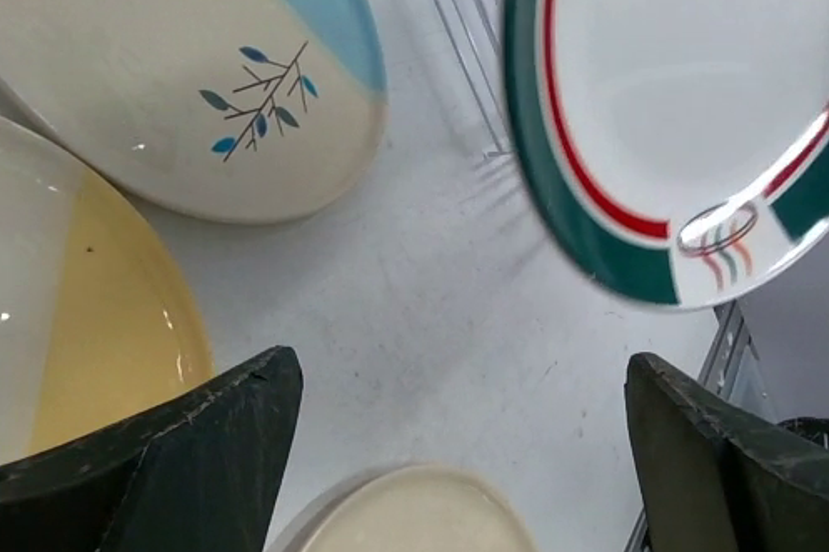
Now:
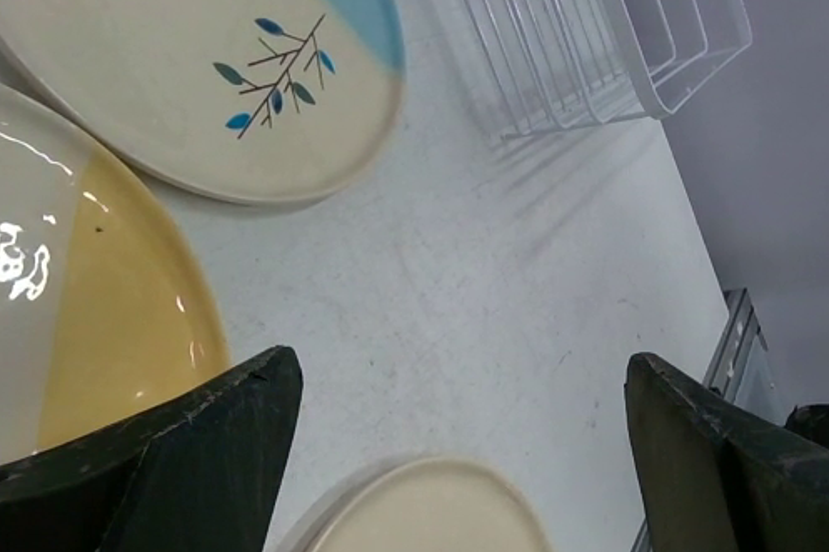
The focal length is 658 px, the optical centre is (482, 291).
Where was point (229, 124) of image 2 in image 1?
[215, 148]
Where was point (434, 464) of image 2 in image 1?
[419, 472]
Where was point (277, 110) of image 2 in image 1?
[262, 134]
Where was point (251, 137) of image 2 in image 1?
[236, 160]
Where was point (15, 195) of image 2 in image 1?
[11, 219]
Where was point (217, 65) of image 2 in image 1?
[203, 92]
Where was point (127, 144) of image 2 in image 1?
[116, 168]
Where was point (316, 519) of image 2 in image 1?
[302, 526]
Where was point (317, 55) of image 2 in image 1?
[301, 81]
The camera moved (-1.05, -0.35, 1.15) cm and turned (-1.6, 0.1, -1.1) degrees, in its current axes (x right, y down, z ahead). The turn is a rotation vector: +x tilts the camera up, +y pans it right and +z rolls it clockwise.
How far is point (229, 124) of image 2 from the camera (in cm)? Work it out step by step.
Match in image 1: (215, 148)
Lens distortion: small
With the camera's turn undone = (215, 148) rotated by (1.6, -0.1, 1.1) degrees = (215, 123)
Parallax in x = 215 - 229 = -14 px
Pixels from centre = 215 - 482 = -267 px
Depth = (focal length * move right - pixels from centre * move ahead) / parallax = (658 * (-1.05) - (-267) * 1.15) / (-14) = (-690.9 - (-307.05)) / (-14) = -383.85 / (-14) = 27.4 cm
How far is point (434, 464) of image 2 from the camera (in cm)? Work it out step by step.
Match in image 1: (419, 472)
Lens distortion: small
With the camera's turn undone = (419, 472) rotated by (1.6, -0.1, 1.1) degrees = (415, 451)
Parallax in x = 415 - 434 = -19 px
Pixels from centre = 415 - 482 = -67 px
Depth = (focal length * move right - pixels from centre * move ahead) / parallax = (658 * (-1.05) - (-67) * 1.15) / (-19) = (-690.9 - (-77.05)) / (-19) = -613.85 / (-19) = 32.3 cm
